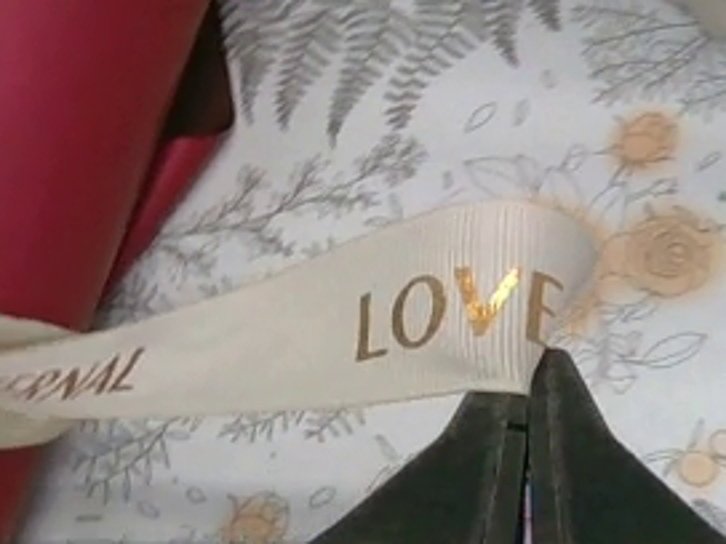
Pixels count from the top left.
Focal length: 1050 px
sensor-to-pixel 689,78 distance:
33.5cm
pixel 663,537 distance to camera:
8.0cm
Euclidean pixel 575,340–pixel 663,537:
24.7cm
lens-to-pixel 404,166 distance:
35.0cm
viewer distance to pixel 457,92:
35.2cm
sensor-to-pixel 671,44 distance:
34.0cm
